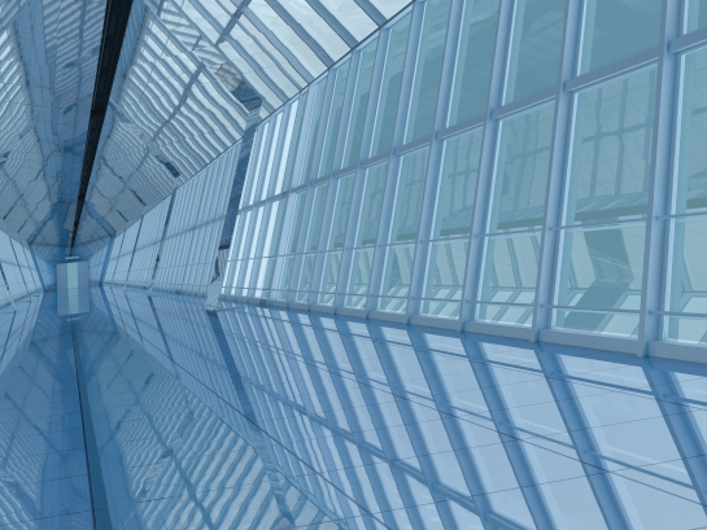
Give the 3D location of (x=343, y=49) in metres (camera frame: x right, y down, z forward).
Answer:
(-0.19, -3.79, 20.08)

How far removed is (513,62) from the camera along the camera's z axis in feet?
111

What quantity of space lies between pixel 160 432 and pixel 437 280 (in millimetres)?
22692

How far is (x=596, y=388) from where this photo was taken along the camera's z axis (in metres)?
7.32

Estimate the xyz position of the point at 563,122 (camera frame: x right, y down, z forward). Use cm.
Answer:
(201, -131, 1066)

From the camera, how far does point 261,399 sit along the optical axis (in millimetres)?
8631

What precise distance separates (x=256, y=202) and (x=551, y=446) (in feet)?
63.3

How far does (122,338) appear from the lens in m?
18.1

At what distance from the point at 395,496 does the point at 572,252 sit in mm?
28548

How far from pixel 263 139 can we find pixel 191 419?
17.0 m

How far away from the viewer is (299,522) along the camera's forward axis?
15.5 ft

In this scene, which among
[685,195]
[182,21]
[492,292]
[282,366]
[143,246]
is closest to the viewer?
[282,366]

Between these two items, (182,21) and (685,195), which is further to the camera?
(685,195)

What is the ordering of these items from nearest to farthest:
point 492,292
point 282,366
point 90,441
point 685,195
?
point 90,441, point 282,366, point 492,292, point 685,195

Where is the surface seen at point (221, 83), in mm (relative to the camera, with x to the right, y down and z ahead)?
(-2359, -3101, 19648)

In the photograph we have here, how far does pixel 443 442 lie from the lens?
6080 millimetres

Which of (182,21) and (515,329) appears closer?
(515,329)

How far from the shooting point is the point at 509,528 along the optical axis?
4294 mm

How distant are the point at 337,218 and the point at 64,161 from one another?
925 cm

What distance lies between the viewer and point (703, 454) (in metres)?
5.10

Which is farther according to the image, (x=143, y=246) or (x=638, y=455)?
(x=143, y=246)

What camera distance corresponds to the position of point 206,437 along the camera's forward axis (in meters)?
7.15

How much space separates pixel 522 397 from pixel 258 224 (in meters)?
17.6
